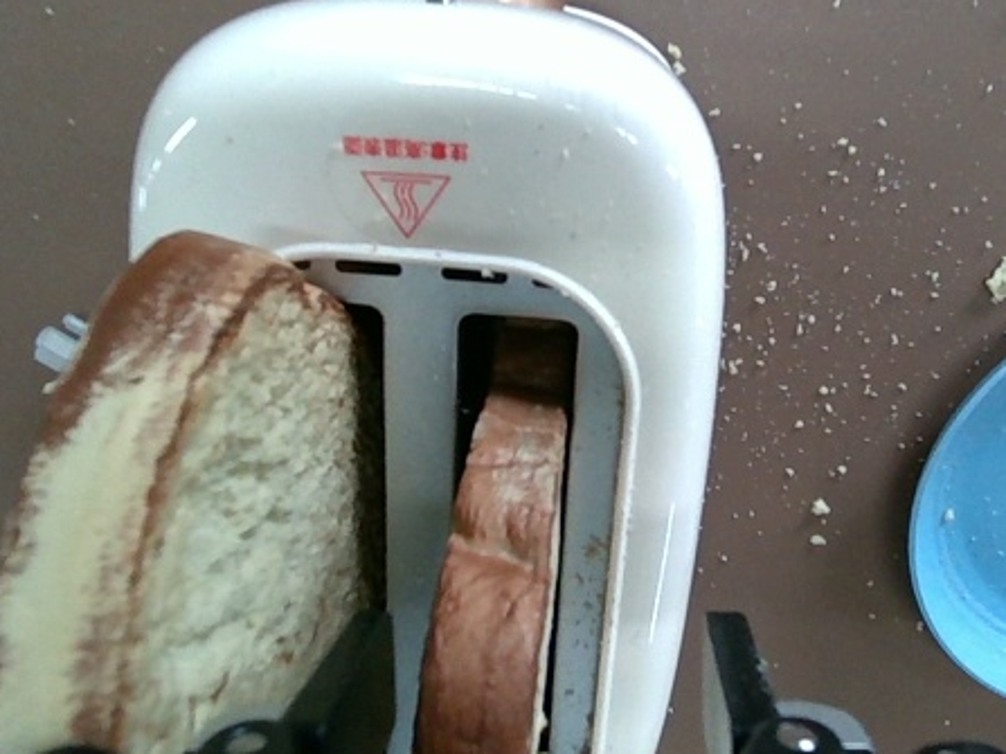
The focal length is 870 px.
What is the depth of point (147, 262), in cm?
12.5
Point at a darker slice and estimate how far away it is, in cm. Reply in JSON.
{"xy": [491, 608], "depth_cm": 13.6}
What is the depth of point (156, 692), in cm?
11.9
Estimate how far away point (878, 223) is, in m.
0.336
